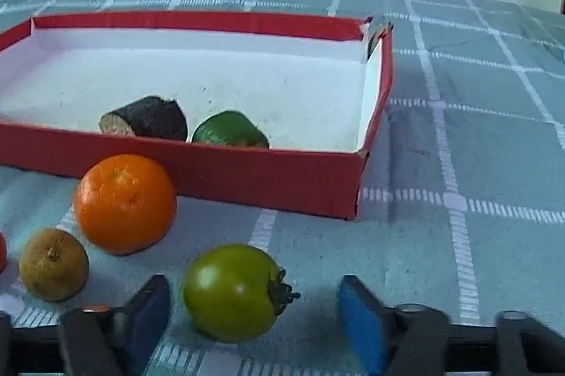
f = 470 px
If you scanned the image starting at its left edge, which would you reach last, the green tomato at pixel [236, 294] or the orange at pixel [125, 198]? The green tomato
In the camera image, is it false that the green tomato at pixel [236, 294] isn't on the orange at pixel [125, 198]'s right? Yes
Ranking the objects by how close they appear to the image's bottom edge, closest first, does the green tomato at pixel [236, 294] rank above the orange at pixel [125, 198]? Yes
